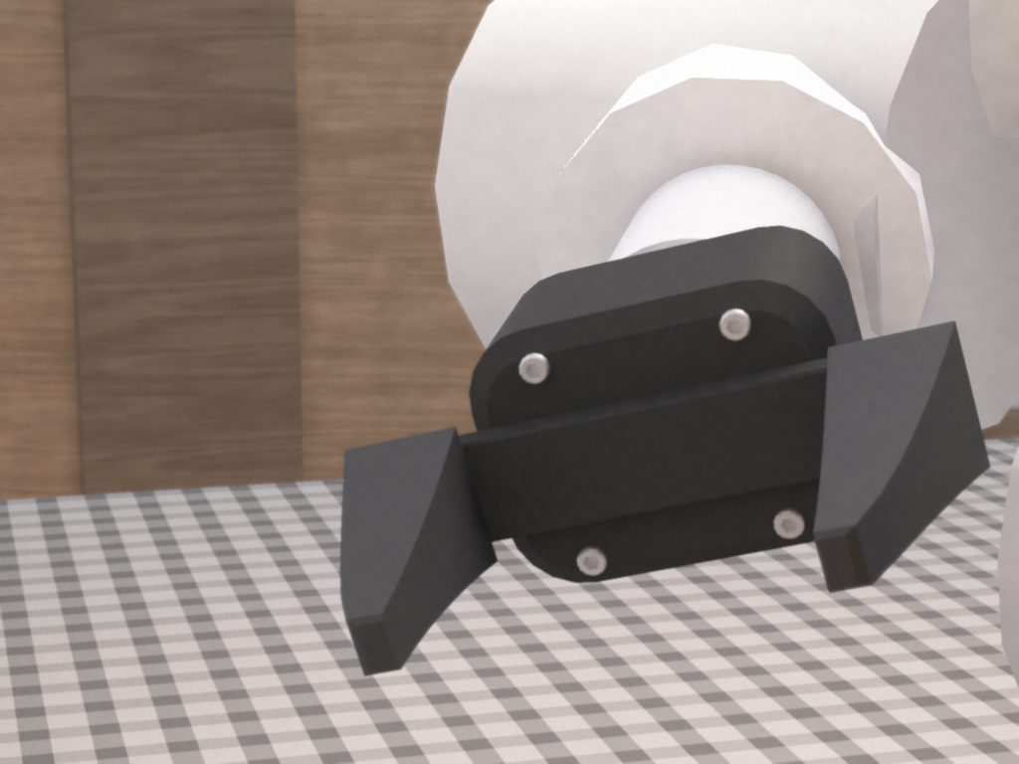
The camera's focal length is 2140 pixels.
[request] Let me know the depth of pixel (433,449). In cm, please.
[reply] 34.7 cm
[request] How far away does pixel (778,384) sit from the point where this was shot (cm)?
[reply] 33.7 cm
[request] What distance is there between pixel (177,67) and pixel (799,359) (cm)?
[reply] 285.7 cm
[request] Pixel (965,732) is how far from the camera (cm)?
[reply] 87.3 cm
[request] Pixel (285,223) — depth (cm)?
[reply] 319.6 cm
